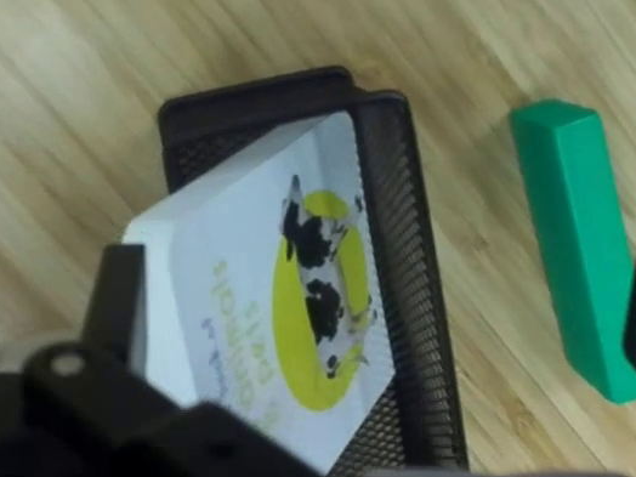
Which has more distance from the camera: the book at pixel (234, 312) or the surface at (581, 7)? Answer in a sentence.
The surface at (581, 7) is more distant.
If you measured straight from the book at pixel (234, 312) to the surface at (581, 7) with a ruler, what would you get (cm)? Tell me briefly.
About 15 centimeters.
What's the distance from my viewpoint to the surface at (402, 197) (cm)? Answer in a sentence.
I'd estimate 26 centimeters.
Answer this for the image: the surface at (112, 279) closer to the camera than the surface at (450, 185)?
yes
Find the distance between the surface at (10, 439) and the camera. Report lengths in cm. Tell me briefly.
Roughly 11 centimeters from the viewpoint.
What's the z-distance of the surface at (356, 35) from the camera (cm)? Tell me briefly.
Looks like 26 centimeters.
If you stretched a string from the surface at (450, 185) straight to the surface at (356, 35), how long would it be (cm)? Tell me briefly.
Roughly 6 centimeters in a straight line.
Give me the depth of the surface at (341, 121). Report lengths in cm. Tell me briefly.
Looks like 25 centimeters.
